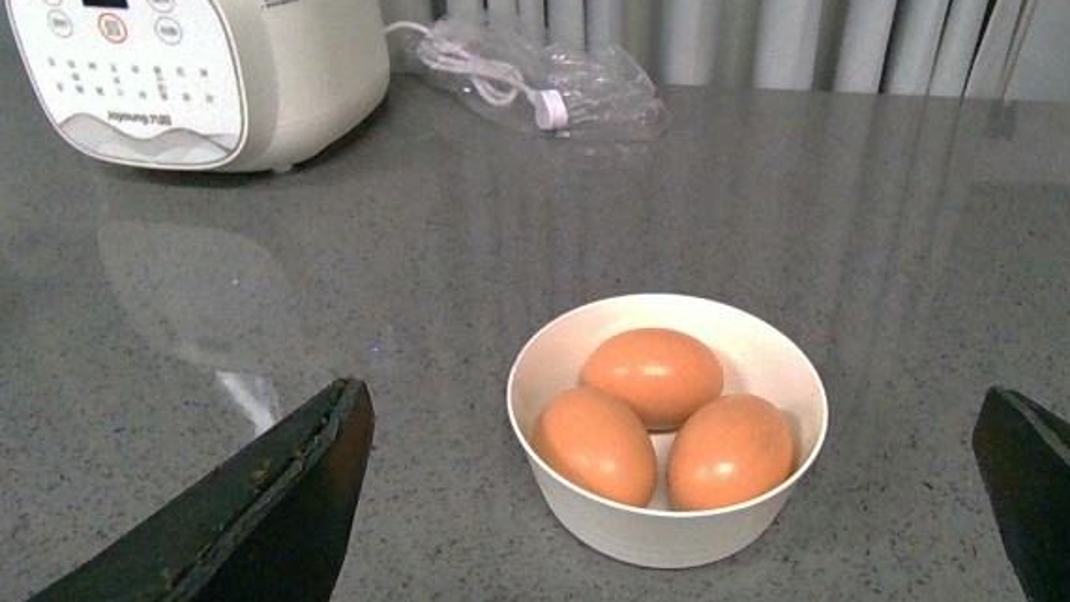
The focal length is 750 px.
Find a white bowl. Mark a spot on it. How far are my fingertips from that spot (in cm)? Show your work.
Where the fingertips would meet: at (659, 408), depth ≈ 10.0 cm
White bowl: at (763, 362), depth ≈ 31.0 cm
Ahead = object depth − fingertip depth = 31.0 − 10.0 = 21.0 cm
Right of the fingertips ≈ 6.0 cm
Down from the fingertips ≈ 2.8 cm
Total distance = √(ahead² + right² + down²) = √(21.0² + 6.0² + 2.8²) = 22.0 cm
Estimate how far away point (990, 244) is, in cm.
46.7
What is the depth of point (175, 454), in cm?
30.9
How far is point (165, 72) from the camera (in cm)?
46.1
